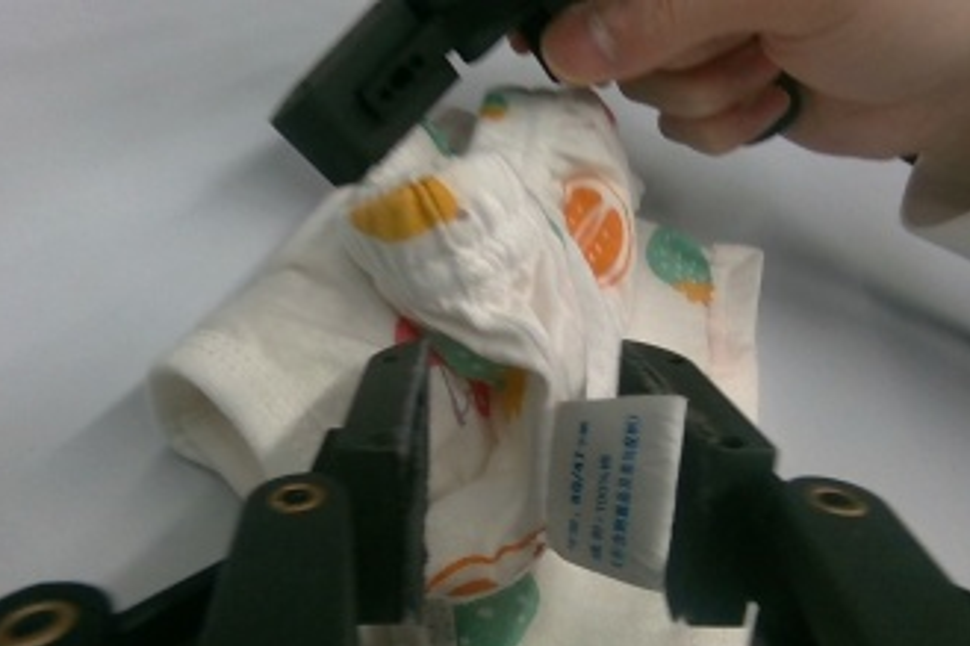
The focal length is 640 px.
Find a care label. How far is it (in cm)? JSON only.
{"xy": [614, 482], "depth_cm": 8.0}
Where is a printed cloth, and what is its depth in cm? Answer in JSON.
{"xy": [508, 266], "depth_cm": 9.4}
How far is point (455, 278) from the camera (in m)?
0.09
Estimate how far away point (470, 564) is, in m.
0.09
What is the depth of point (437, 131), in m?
0.17
